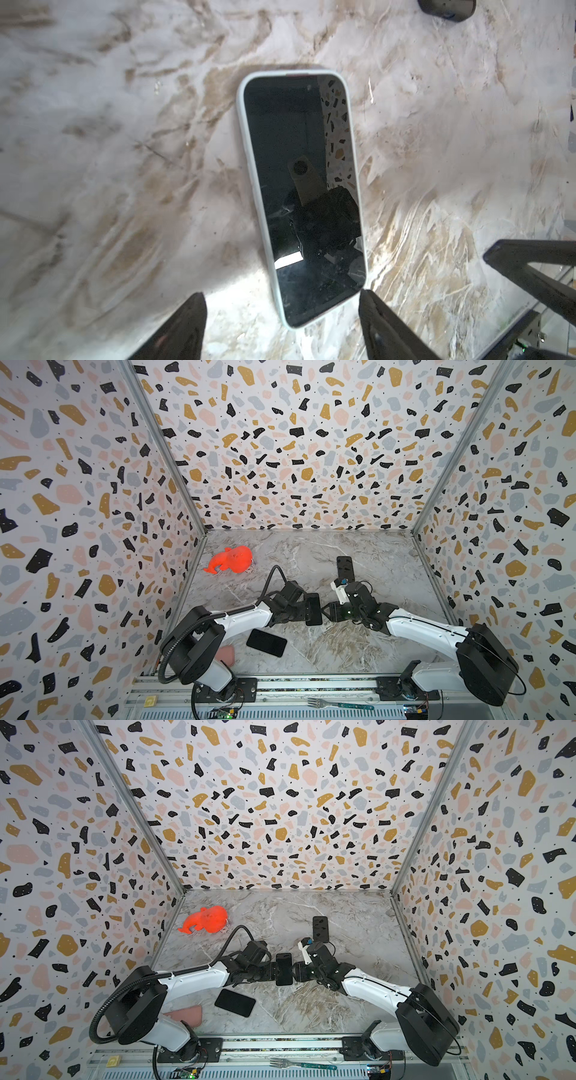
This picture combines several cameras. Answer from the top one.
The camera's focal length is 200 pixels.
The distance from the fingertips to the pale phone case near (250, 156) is 0.07 metres.
